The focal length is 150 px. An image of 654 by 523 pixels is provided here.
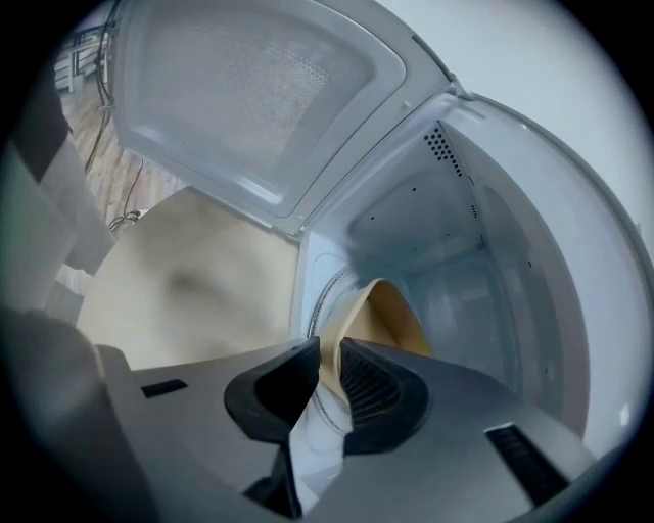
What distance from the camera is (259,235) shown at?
0.21 m

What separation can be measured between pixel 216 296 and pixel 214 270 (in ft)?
0.11

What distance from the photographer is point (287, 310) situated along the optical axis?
0.20 metres

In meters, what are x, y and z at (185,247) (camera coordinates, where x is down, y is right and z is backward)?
(-0.016, -0.173, -0.146)

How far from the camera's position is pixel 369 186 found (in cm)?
14.7

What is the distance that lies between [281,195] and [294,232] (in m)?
0.06

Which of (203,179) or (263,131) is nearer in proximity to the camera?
(263,131)

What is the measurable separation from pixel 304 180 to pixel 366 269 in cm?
17.7

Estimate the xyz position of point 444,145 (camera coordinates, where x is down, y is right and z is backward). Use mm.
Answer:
(-98, 97, -93)

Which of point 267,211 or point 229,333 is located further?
point 267,211

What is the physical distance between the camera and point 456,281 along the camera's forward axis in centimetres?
27.5

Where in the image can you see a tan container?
(393, 318)

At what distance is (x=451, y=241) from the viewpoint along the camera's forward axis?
23.0 centimetres

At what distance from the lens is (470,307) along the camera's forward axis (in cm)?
23.9

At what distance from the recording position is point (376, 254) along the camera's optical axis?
11.29 inches

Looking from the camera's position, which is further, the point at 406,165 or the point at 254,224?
the point at 254,224

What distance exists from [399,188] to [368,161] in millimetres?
61

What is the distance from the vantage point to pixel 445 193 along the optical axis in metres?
0.15
